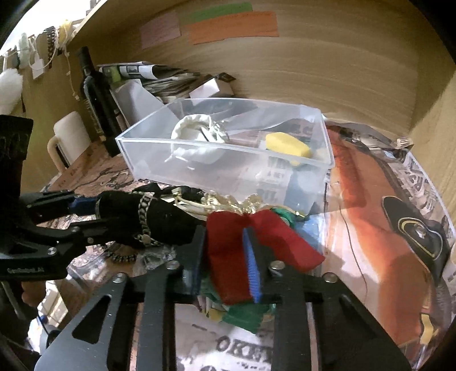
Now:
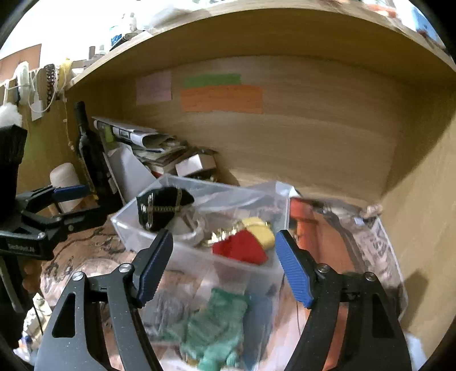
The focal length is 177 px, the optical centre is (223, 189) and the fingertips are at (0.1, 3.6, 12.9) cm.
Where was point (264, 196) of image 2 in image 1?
[289, 120]
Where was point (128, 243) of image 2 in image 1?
[136, 169]
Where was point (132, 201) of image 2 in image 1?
[142, 120]
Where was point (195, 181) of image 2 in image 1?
[213, 100]
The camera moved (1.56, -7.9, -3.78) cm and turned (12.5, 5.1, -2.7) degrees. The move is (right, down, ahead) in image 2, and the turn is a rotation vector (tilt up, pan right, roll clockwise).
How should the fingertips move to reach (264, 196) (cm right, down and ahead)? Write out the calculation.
Match in image 1: (289, 120)
Lens distortion: too large to triangulate
Depth ~ 31.0 cm
Right of the camera = (x - centre x) * depth / focal length = (264 - 223) * 31.0 / 177 = 7.2 cm
Down from the camera = (y - centre y) * depth / focal length = (196 - 189) * 31.0 / 177 = 1.2 cm
Offset = (right, down, depth) - fingertips = (7.2, 1.2, 31.0) - (0.1, 3.6, 12.9) = (7.1, -2.4, 18.1) cm
Would closing now pinch that exact spot? no
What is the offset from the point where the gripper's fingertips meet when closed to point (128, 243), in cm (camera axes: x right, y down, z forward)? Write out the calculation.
Match in image 1: (136, 169)
Lens distortion: too large to triangulate
Depth ~ 26.3 cm
Right of the camera ~ -16.4 cm
Down from the camera ~ 9.3 cm
Offset = (right, down, depth) - fingertips = (-16.4, 9.3, 26.3) - (0.1, 3.6, 12.9) = (-16.5, 5.7, 13.4) cm
Would closing now pinch that exact spot? no
